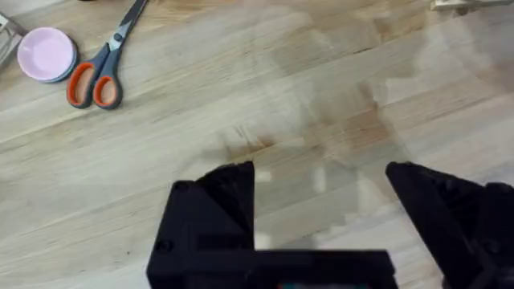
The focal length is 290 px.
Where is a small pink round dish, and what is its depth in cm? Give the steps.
Pixel: (46, 53)
Opposite edges: (21, 42), (71, 67)
Span in the image = √((71 - 21)² + (67 - 42)²) = 56 px
True span ≈ 8.3 cm
Distance = focal length · true span / span in the image = 290 · 8.3 / 56 = 43.0 cm
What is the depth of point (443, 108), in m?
0.438
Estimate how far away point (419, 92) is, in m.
0.440
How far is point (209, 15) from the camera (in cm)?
45.0
